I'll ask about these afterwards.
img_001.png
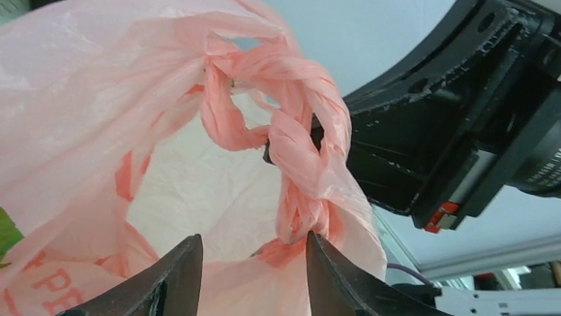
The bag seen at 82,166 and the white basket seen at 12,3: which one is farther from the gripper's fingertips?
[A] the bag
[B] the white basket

B

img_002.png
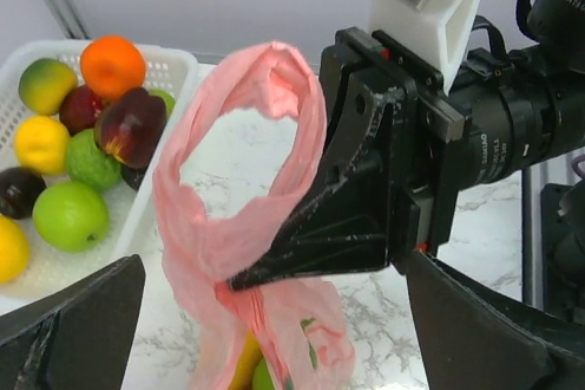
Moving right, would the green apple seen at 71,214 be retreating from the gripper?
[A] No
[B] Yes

A

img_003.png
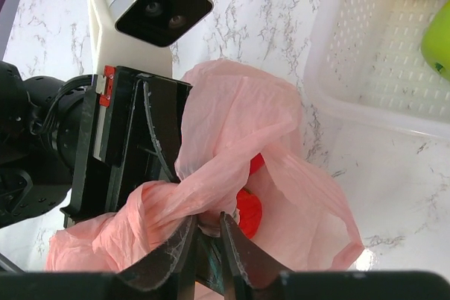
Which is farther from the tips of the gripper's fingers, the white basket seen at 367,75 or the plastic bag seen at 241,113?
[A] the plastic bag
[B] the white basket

B

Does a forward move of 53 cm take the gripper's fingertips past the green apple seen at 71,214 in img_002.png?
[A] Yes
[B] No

A

